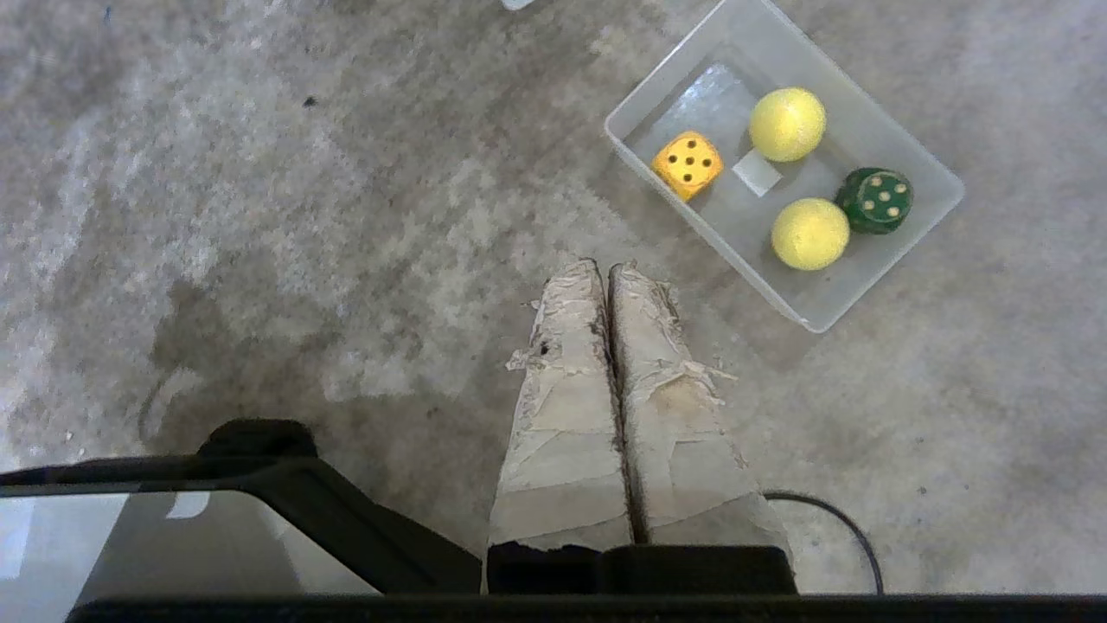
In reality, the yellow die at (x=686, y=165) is 53 millimeters wide.
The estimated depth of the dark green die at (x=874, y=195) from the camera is 492 millimeters.
